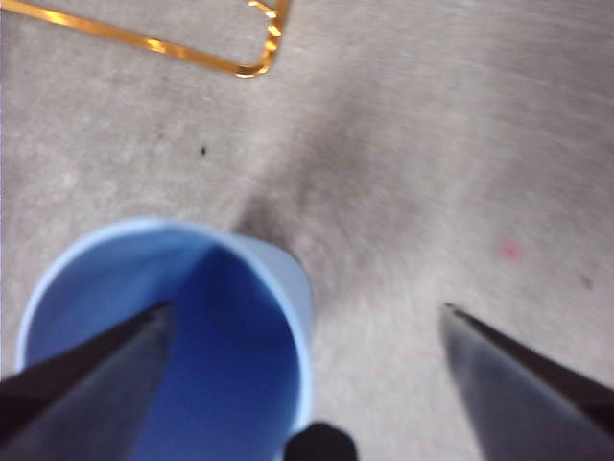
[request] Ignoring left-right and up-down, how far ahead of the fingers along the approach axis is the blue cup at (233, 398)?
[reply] approximately 2.6 cm
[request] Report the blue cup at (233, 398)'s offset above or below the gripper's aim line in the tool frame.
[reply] 5.7 cm down
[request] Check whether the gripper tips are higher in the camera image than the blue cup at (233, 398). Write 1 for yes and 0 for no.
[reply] 1
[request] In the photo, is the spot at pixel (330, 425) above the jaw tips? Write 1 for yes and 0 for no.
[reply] 0
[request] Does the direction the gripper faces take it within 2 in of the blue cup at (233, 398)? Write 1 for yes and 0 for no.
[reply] 0
